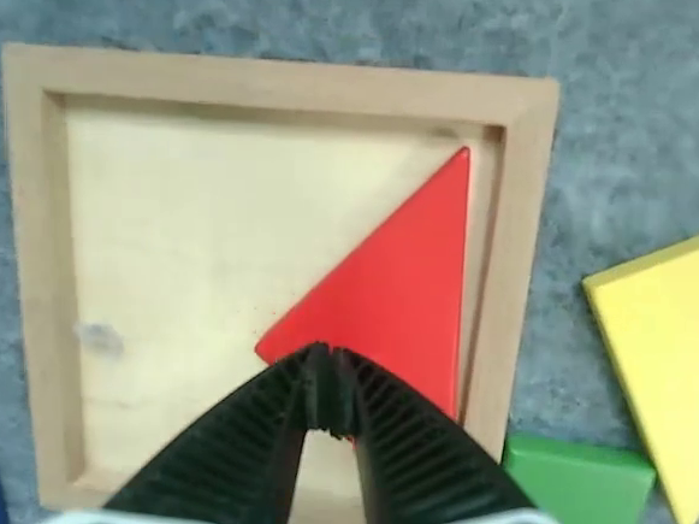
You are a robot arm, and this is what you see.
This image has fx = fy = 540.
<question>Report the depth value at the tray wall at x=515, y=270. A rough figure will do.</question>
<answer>0.12 m.</answer>
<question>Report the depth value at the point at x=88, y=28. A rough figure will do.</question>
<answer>0.13 m.</answer>
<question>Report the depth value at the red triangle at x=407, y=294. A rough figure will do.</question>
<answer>0.13 m.</answer>
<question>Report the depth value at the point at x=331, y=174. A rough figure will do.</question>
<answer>0.13 m.</answer>
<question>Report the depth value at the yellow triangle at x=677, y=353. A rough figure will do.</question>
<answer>0.12 m.</answer>
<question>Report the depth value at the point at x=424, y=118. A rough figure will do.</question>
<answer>0.12 m.</answer>
